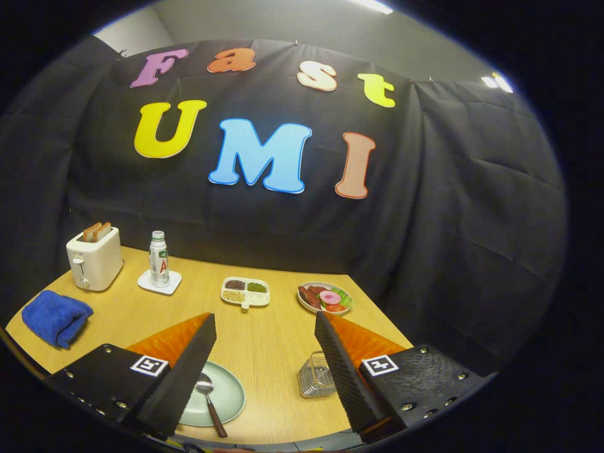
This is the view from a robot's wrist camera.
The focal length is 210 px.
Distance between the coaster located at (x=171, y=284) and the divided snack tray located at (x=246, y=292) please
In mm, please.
Roughly 250 mm
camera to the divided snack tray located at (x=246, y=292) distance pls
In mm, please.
Roughly 615 mm
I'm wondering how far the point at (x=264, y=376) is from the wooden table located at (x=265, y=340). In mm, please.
Roughly 127 mm
